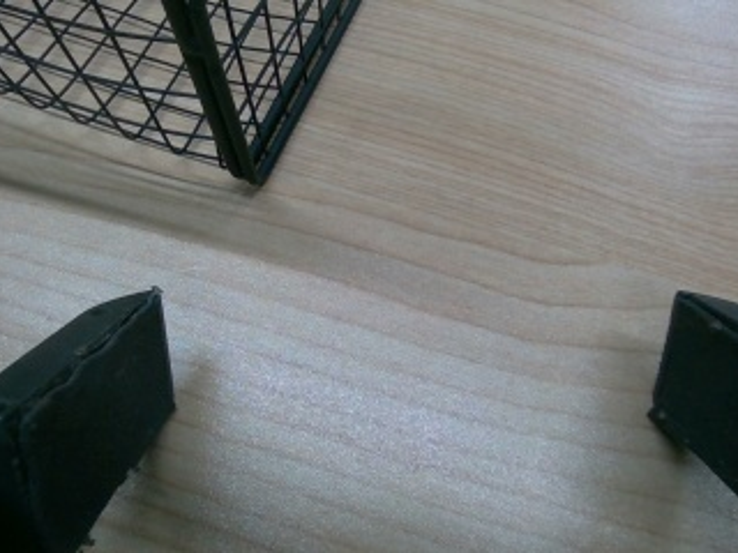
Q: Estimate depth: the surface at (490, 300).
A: 10.5 cm.
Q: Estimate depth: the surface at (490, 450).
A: 9.2 cm.
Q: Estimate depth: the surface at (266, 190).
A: 11.8 cm.
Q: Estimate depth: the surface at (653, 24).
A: 14.4 cm.
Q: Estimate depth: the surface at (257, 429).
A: 9.4 cm.
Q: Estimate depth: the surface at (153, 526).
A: 8.6 cm.
